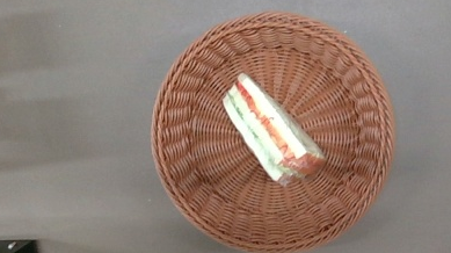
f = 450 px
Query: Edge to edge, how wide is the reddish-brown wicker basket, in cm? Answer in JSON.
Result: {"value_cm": 29.0}
